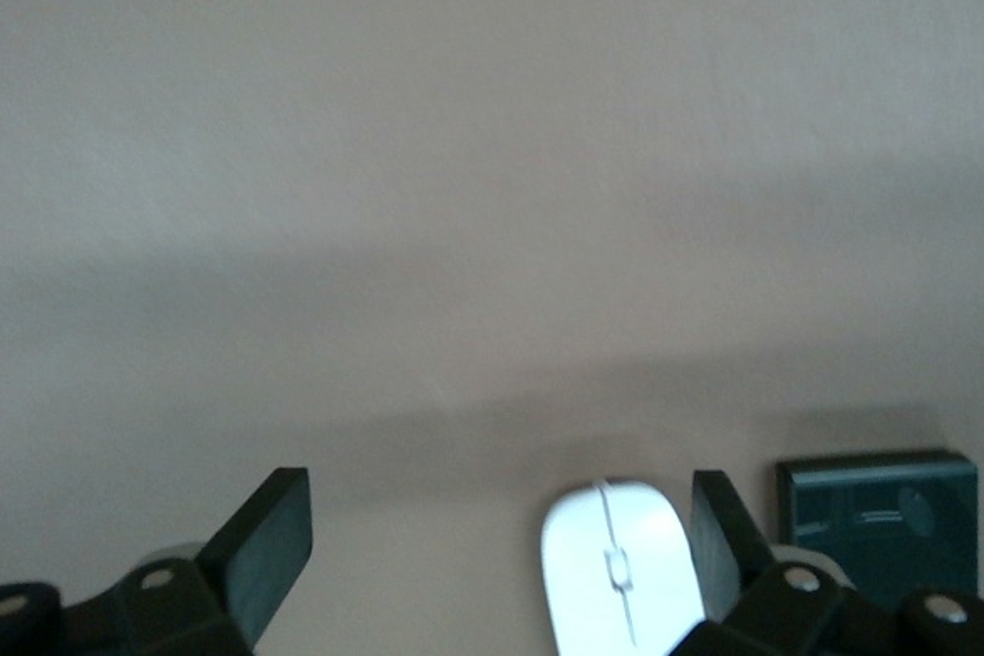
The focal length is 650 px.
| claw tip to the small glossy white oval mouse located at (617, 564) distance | 3.9 inches. |
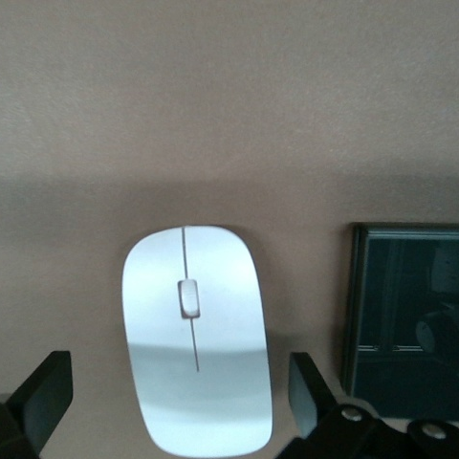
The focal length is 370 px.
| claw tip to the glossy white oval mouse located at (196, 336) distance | 1.2 inches. |
